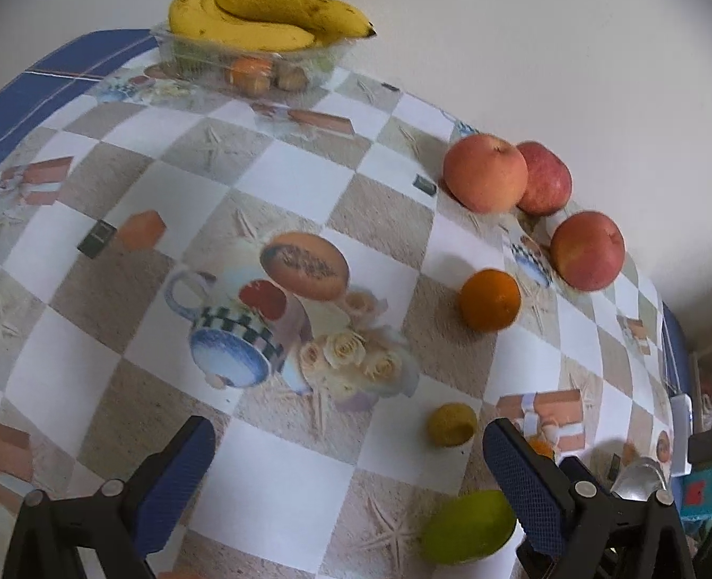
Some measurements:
point x=211, y=481 compared to point x=239, y=72, nearer: point x=211, y=481
farther object (point x=373, y=76 | point x=422, y=338): point x=373, y=76
direct distance point x=373, y=76–point x=422, y=338: 32.3 centimetres
distant one of point x=389, y=577, point x=588, y=200: point x=588, y=200
estimated depth of point x=329, y=185: 22.2 centimetres
measured distance point x=329, y=185 to point x=211, y=481: 19.6 centimetres
point x=389, y=577 to point x=588, y=200 straight line: 47.2 centimetres
